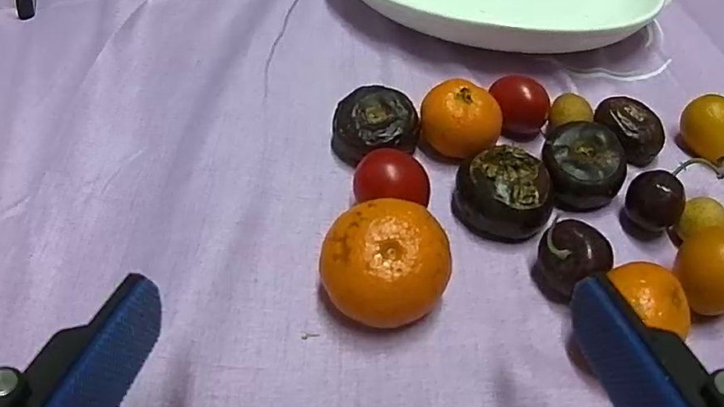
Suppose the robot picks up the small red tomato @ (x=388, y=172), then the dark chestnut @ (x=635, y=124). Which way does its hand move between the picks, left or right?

Right

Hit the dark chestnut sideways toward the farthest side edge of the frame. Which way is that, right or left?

Left

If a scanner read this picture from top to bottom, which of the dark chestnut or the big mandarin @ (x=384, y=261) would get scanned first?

The dark chestnut

